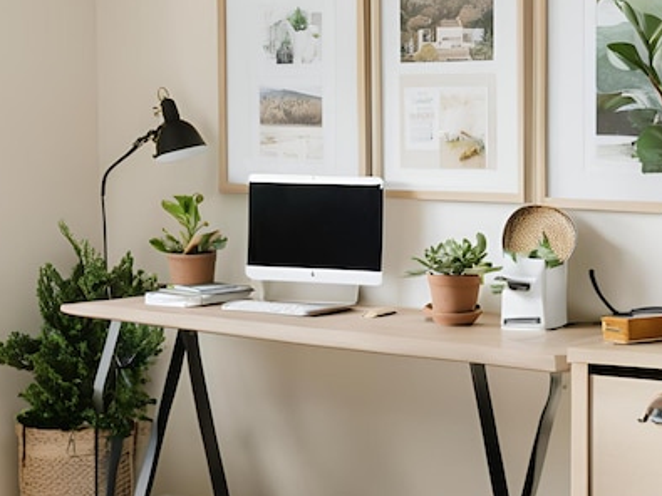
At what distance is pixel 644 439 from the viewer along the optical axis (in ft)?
8.36

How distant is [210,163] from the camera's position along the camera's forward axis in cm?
384

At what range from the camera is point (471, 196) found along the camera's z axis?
10.9 feet

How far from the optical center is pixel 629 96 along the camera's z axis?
2972mm

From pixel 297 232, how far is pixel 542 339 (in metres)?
0.89

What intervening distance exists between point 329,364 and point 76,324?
72 centimetres

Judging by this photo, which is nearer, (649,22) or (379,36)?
(649,22)

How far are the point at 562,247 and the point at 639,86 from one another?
422mm

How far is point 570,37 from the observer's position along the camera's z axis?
10.3 feet

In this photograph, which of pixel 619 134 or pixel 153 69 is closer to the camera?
pixel 619 134

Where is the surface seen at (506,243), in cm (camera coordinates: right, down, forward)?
(42, -1, 317)

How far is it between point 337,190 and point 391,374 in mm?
525

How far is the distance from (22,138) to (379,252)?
1.18 meters

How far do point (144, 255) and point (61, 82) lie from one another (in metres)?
0.58

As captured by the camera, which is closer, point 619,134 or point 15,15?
point 619,134

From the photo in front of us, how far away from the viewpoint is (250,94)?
3712 mm

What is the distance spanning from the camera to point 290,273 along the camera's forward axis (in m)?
3.52

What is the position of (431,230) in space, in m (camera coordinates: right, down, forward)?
(0.26, -0.05, 3.41)

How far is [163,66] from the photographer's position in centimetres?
393

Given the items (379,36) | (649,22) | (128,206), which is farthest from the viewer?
(128,206)

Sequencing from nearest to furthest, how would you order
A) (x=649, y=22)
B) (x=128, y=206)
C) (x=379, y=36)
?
(x=649, y=22), (x=379, y=36), (x=128, y=206)

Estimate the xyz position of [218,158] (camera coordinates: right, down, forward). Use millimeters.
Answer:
(-325, -260, 3802)

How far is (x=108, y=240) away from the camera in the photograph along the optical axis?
13.5 feet
